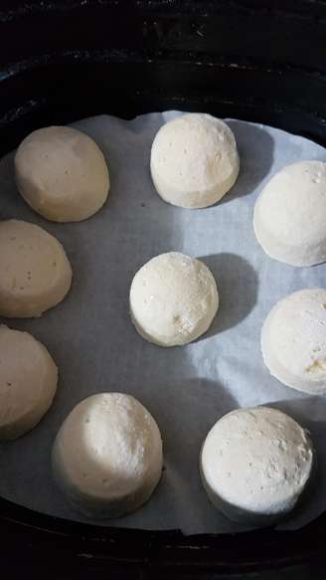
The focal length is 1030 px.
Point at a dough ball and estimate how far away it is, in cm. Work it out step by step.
Location: (107, 456)
Endpoints: (100, 516), (115, 393)
Apparent size = √((115 − 100)² + (516 − 393)²) = 124 px
True size ≈ 6.5 cm
Depth = focal length × true size ÷ apparent size = 1030 × 6.5 ÷ 124 = 54.0 cm
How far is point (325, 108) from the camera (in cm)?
62.5
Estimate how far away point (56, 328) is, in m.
0.601
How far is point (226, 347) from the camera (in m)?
0.594
